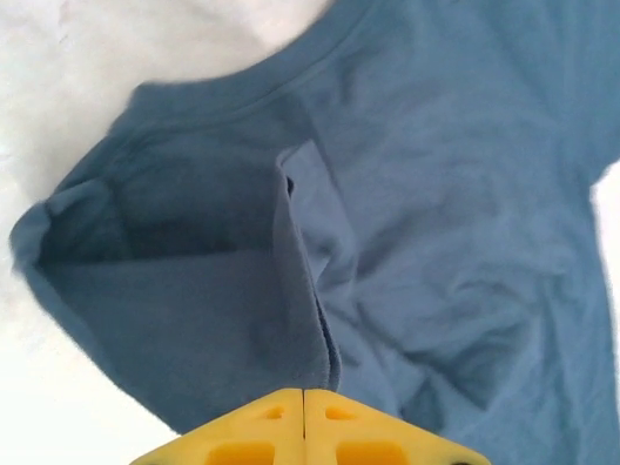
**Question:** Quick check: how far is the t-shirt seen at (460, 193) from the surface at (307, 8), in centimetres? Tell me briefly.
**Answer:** 17.1 centimetres

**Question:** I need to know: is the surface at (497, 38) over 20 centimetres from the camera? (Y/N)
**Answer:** Y.

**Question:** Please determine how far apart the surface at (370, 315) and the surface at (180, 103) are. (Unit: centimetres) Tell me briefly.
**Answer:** Looks like 18.3 centimetres.

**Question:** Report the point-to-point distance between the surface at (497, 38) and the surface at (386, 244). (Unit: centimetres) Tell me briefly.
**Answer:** 18.0 centimetres or so.

